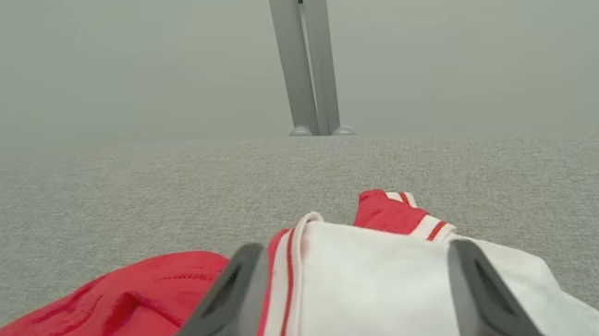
how far the point at (65,146) from the point at (424,42)
(A) 64.1 cm
(B) 130.1 cm

A

how far the point at (69,213) from the point at (409,182)
(A) 23.4 cm
(B) 46.7 cm

A

how far the point at (311,162) from the point at (343,74)
(A) 33.9 cm
(B) 66.5 cm

A

Is the point at (409,182) nearer the camera than the point at (65,146) is?
(A) No
(B) Yes

B

The point at (311,162) or the point at (424,42), farther from camera?
(A) the point at (311,162)
(B) the point at (424,42)

B

I'm trying to figure out how much farther back the point at (343,74) is than the point at (455,5). Any idea?
(A) 3.2 cm
(B) 5.3 cm
(C) 2.0 cm
(D) 8.7 cm

D

Would you say the point at (69,213) lies more than 20 cm from where the camera is?
(A) Yes
(B) No

A

